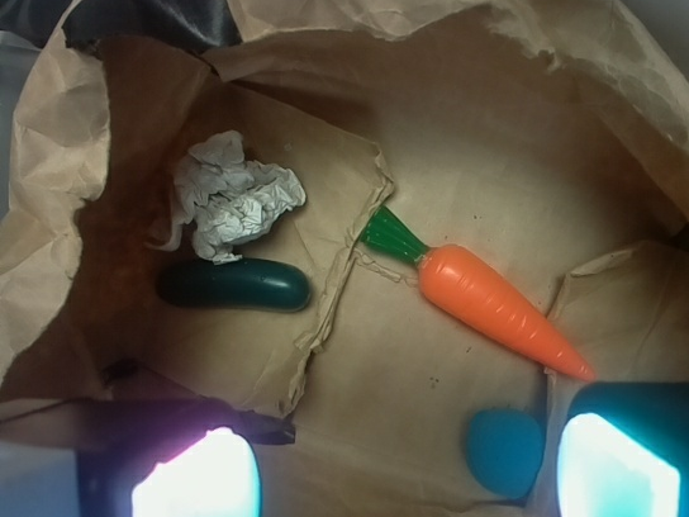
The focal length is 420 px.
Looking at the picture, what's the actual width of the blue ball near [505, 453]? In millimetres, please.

Somewhere near 35 mm.

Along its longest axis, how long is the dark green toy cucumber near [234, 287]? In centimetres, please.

around 6.9 cm

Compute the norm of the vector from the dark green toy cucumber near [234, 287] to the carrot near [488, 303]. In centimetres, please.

About 11.1 cm, straight-line.

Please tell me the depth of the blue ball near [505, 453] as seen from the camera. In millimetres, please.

182 mm from the camera.

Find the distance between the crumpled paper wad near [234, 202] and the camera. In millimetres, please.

Roughly 180 mm from the viewpoint.

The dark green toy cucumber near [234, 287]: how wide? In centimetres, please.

Just about 2.1 cm.

